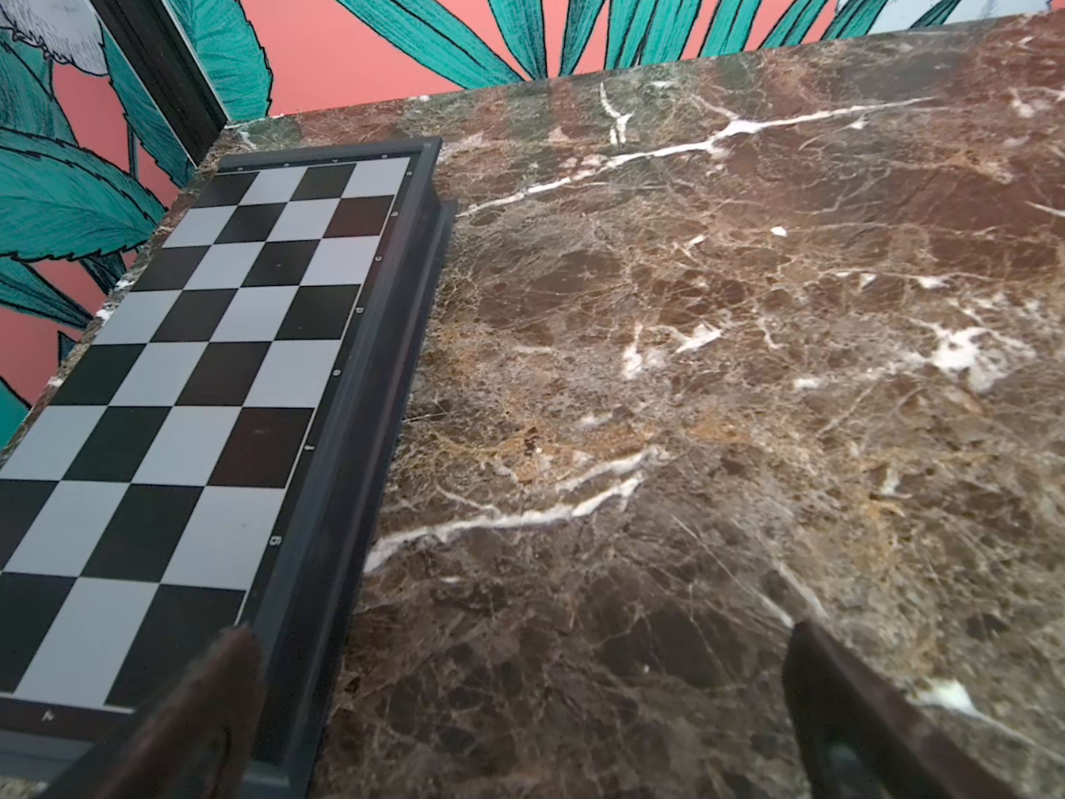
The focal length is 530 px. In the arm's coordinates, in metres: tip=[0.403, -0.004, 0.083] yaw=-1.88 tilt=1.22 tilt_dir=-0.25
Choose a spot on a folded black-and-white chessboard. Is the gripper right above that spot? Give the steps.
Folded black-and-white chessboard: at (142, 425)
Going straight down, the gripper lands at: (554, 733)
Gap right in the image ≈ -0.135 m
Gap up in the image ≈ 0.083 m
Image right, in the arm's axes = (cos(yaw), sin(yaw)) = (cos(-1.88), sin(-1.88)) = (-0.304, -0.953)
Image up, in the arm's axes = (-sin(yaw), cos(yaw)) = (0.953, -0.304)
Move = gap right × image right + gap up × image up = -0.135 × (-0.304, -0.953) + 0.083 × (0.953, -0.304) = (0.120, 0.103) m
New position = tip + move = (0.403, -0.004) + (0.120, 0.103) = (0.523, 0.099) m
Distance to move = √(0.120² + 0.103²) = 0.158 m
Lined up (within 0.02 m)? 0.158 ≥ 0.02, so no
